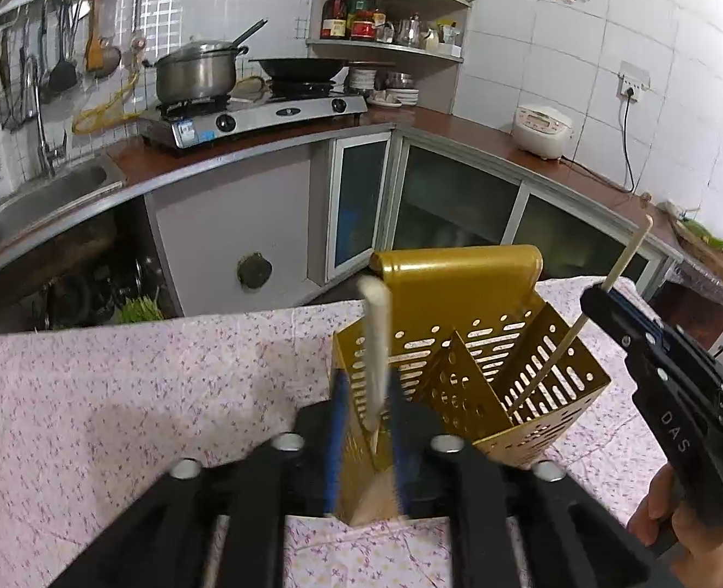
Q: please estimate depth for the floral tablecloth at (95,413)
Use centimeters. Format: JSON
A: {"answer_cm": 21.4}
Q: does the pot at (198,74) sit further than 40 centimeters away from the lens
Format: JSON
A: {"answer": true}
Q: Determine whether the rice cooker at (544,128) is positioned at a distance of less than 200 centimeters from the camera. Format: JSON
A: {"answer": true}
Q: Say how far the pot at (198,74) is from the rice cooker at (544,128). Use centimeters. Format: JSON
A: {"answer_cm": 112.1}
